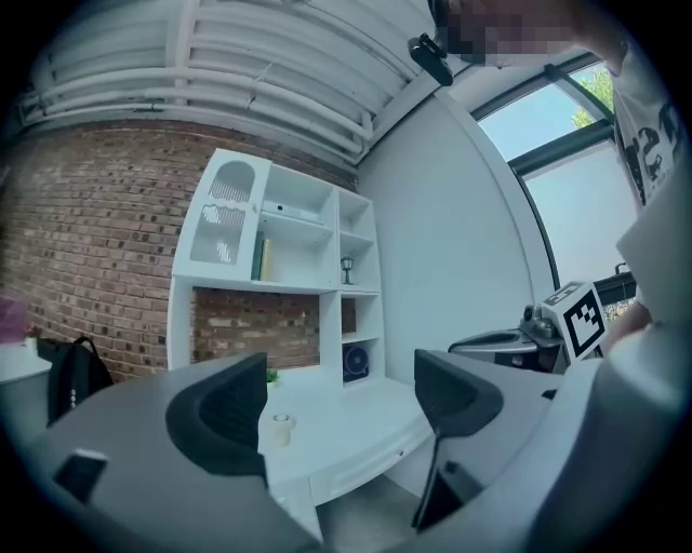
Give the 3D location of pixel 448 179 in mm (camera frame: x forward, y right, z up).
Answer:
(905, 682, 633)

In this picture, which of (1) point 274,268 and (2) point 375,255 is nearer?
(1) point 274,268

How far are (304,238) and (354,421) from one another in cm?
96.5

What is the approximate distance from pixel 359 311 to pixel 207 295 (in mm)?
957

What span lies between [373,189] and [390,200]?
31.7cm

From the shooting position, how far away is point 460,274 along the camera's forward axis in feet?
2.640

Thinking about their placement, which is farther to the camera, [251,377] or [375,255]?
[375,255]

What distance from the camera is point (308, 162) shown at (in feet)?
4.760

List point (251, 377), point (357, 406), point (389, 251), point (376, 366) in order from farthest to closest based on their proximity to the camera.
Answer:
point (389, 251), point (376, 366), point (357, 406), point (251, 377)

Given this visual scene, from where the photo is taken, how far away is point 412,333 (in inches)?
38.51

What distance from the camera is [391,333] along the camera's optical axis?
3.603 ft

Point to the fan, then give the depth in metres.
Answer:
(357, 363), 0.883 metres

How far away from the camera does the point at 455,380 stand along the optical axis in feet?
0.147

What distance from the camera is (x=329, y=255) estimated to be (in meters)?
0.945

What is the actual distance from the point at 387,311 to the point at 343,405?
0.709 meters

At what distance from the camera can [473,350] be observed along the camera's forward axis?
0.152 m

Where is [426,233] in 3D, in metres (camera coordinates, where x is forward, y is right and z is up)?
(1.008, 0.533, 0.268)

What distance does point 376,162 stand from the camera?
60.61 inches
